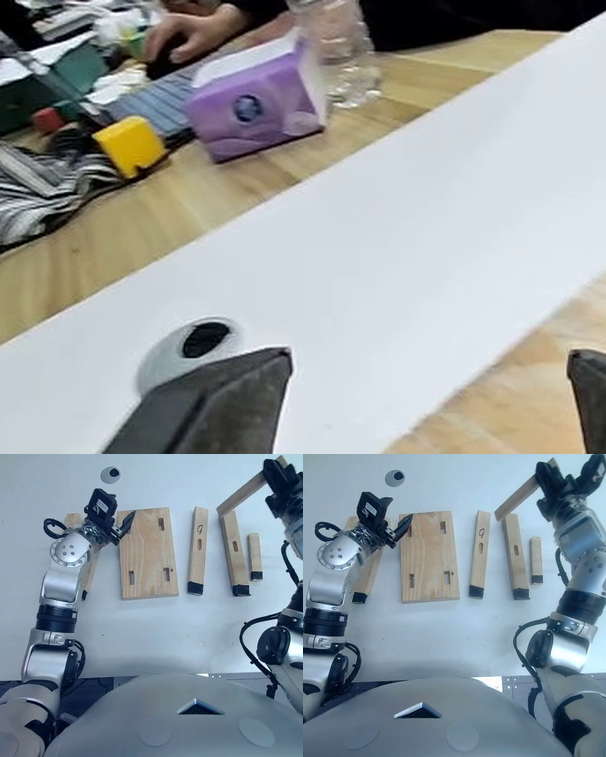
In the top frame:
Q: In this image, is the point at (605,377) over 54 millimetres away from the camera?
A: Yep
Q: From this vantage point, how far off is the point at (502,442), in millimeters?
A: About 142 millimetres
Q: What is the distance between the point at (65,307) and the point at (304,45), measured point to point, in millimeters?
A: About 326 millimetres
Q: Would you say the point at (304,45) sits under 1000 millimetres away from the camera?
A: Yep
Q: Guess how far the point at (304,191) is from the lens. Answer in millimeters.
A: About 401 millimetres
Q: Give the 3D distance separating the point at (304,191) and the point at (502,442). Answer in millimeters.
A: About 281 millimetres
